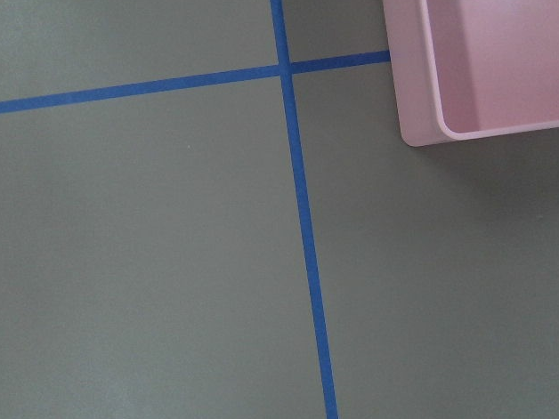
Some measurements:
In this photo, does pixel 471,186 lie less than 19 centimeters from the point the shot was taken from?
Nope

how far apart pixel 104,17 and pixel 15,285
Around 24.3 centimeters

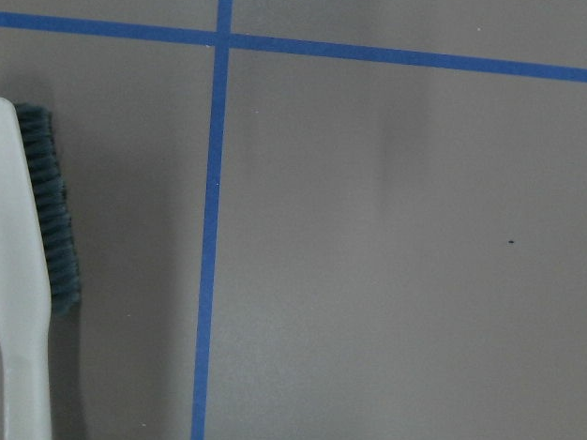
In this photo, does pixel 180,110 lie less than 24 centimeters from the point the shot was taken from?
Nope

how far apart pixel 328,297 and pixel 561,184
Around 20.1 centimeters

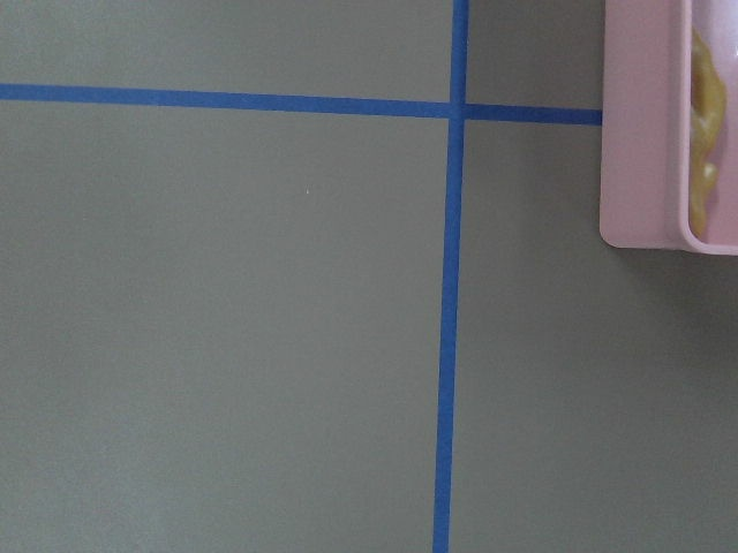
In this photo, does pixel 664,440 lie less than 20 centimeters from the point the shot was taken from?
Nope

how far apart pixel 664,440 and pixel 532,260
Around 14.2 centimeters

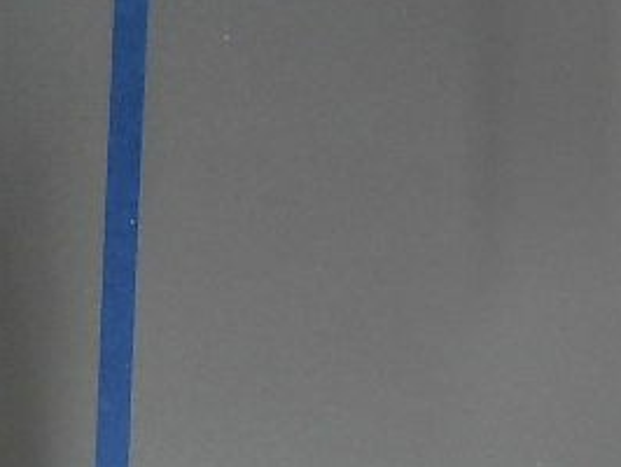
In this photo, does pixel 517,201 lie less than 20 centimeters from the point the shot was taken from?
Nope

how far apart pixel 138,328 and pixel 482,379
Around 10.2 centimeters

